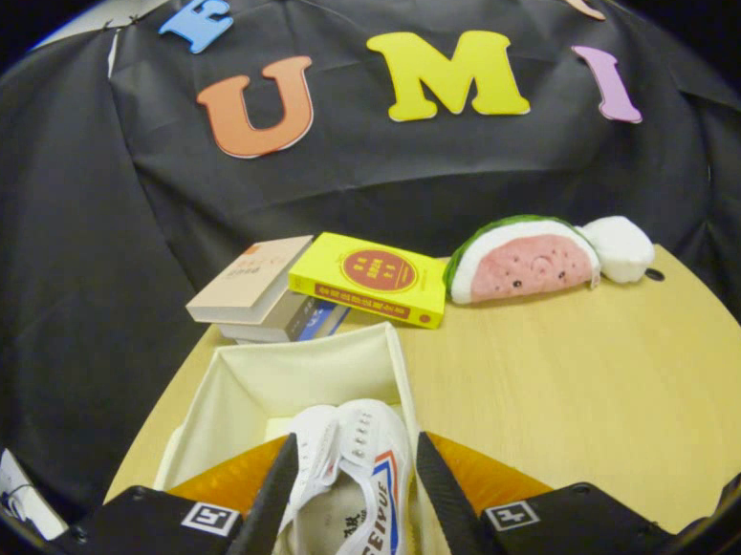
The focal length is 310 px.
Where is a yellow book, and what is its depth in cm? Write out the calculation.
Location: (369, 278)
Endpoints: (300, 257), (444, 296)
Size in the image = √((444 - 300)² + (296 - 257)²) = 149 px
Physical size ≈ 25.2 cm
Distance from the camera = focal length · physical size / size in the image = 310 · 25.2 / 149 = 52.4 cm
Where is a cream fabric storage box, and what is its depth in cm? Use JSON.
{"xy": [278, 385], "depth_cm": 31.8}
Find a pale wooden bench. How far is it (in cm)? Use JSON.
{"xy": [603, 385], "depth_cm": 29.7}
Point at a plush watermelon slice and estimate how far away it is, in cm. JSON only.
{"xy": [527, 261], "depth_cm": 44.6}
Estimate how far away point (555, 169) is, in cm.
59.9
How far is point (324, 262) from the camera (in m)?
0.51
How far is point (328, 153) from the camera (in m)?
0.67
